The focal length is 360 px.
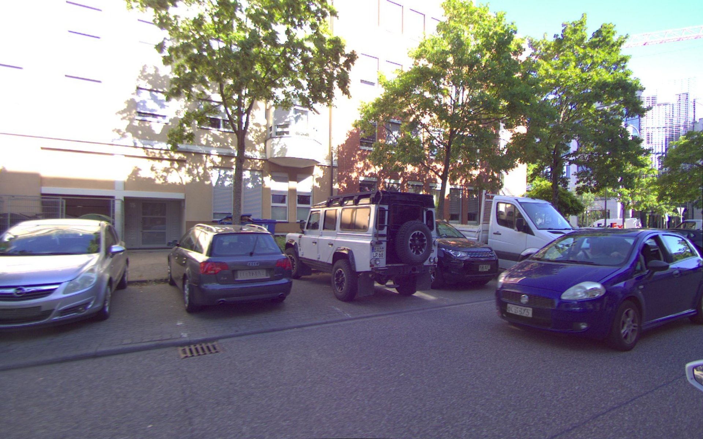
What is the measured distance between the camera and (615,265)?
16.2ft

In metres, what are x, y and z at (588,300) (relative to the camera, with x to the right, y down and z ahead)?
(3.01, 0.97, 4.64)

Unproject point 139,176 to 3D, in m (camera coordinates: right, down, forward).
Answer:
(-9.08, -1.87, 15.26)

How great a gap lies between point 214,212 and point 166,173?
8.44ft

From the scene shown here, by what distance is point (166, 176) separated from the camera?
15.8m

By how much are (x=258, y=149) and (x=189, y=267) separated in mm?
13081

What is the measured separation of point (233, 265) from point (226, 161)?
12.4 m

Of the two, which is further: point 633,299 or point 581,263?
point 581,263

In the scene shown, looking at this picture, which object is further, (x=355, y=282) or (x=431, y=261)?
(x=431, y=261)

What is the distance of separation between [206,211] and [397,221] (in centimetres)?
1252

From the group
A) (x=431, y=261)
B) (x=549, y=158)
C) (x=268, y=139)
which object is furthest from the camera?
(x=549, y=158)

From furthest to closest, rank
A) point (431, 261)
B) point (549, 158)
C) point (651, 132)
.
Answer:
point (651, 132) > point (549, 158) > point (431, 261)

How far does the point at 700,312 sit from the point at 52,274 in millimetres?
9962

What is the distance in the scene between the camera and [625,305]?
15.1ft

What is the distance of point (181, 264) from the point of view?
5472 millimetres

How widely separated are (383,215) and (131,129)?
44.1 ft

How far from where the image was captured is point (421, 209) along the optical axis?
23.1ft

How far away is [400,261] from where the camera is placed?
22.4 feet

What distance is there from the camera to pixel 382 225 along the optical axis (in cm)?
655

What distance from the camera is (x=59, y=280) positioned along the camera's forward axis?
4.85 m

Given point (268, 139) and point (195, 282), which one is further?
point (268, 139)

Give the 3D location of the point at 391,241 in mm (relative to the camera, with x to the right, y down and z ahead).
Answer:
(675, 326, 6463)

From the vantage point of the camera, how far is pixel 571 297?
190 inches
